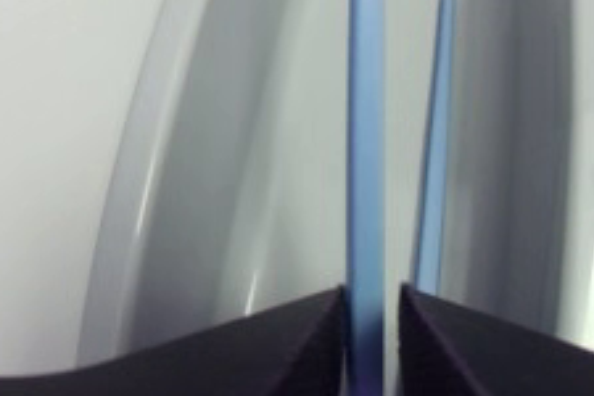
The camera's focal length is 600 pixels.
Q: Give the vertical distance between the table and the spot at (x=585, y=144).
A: Its height is 5.0 cm.
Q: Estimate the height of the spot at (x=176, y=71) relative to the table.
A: Its height is 5.2 cm.
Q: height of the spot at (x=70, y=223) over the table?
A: It's 0.0 cm up.
